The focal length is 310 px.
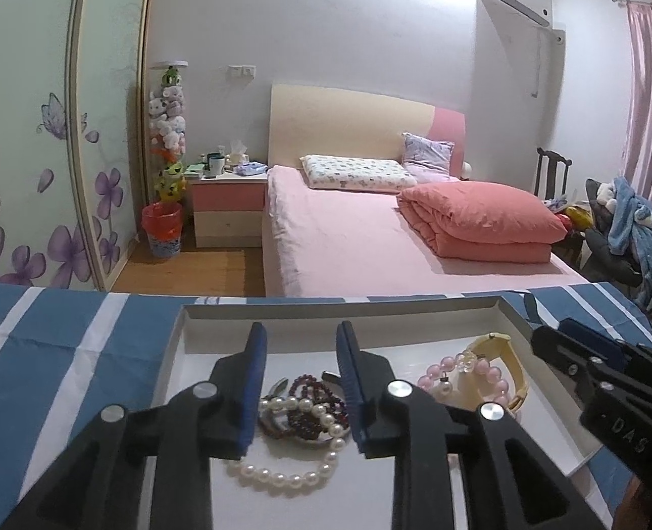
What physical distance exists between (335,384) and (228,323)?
101mm

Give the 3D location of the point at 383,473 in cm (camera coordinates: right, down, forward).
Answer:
(3.9, 13.4, 16.5)

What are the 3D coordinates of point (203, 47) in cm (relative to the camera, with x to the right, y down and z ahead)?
(-77.0, -141.2, 153.3)

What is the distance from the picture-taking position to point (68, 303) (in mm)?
250

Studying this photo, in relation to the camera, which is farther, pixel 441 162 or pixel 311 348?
pixel 441 162

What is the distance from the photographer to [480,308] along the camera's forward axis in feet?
1.01

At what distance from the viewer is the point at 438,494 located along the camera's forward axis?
1.82 inches

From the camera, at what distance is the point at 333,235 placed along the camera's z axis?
1.21 meters

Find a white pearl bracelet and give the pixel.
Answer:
(288, 480)

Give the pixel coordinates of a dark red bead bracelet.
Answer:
(317,389)

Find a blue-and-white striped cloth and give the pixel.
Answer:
(25,356)

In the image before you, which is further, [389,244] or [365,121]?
[365,121]

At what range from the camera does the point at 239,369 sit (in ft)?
0.29

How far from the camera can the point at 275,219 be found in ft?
4.52

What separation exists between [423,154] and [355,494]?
7.124 feet

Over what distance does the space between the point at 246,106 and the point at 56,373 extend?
2.01 m

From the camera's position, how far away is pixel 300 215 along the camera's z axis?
4.387 ft

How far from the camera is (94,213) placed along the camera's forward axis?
118.7cm

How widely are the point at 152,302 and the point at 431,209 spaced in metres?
1.17

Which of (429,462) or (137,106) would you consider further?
(137,106)
